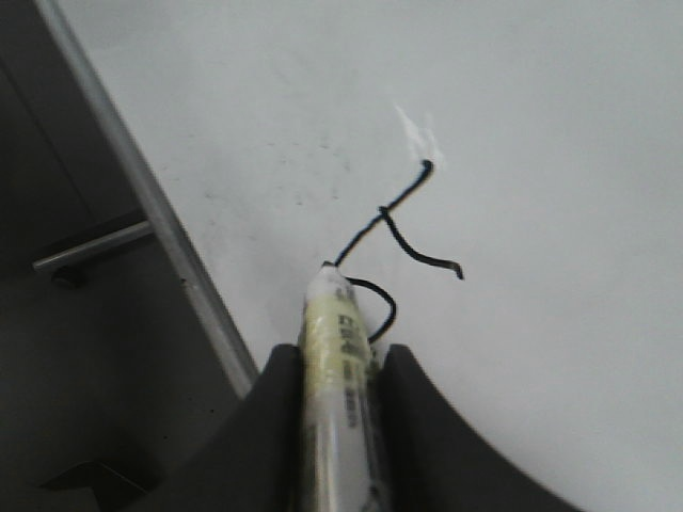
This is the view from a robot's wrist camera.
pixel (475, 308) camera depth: 8.3 in
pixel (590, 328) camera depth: 7.3 in
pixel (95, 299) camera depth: 49.6 in
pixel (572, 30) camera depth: 7.8 in
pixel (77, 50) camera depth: 16.3 in
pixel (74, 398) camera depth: 46.8 in
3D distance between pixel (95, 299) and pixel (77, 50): 38.3 in
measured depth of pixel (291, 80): 11.1 in
